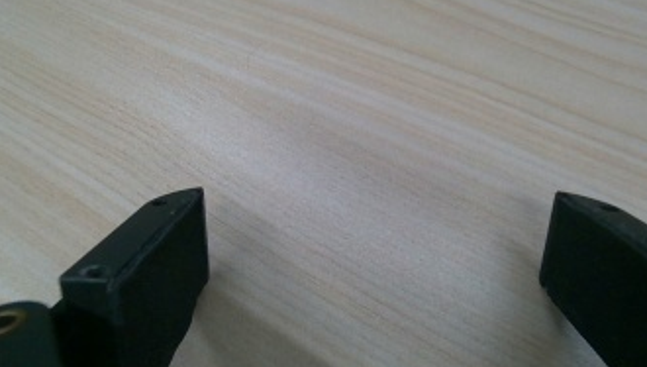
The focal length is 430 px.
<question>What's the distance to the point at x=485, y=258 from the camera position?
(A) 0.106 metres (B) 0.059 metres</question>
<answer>A</answer>
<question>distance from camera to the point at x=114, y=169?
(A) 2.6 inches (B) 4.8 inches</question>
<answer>B</answer>
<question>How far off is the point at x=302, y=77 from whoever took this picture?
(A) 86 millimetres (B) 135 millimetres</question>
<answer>B</answer>
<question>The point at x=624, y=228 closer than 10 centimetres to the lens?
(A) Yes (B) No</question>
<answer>A</answer>
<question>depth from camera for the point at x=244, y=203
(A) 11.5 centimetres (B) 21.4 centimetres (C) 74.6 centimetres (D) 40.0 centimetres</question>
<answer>A</answer>
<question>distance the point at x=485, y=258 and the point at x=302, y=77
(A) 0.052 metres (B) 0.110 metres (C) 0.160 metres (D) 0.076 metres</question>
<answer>D</answer>
